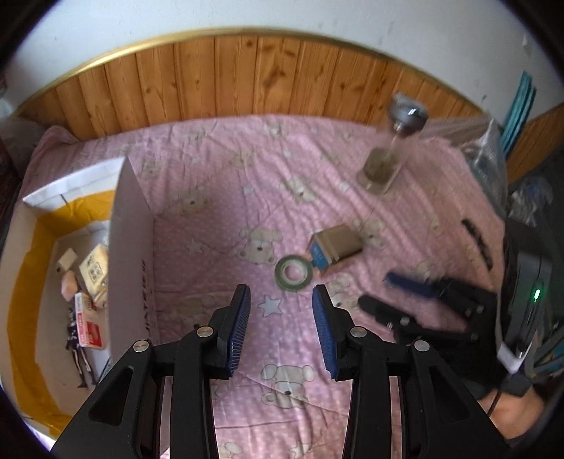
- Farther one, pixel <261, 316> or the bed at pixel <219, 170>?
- The bed at pixel <219, 170>
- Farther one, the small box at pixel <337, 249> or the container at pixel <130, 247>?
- The small box
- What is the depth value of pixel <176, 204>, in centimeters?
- 31.3cm
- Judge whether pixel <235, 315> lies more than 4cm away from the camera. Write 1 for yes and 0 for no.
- 1
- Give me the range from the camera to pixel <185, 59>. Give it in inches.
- 12.7in
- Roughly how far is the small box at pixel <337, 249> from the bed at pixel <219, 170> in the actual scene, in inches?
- 9.7in
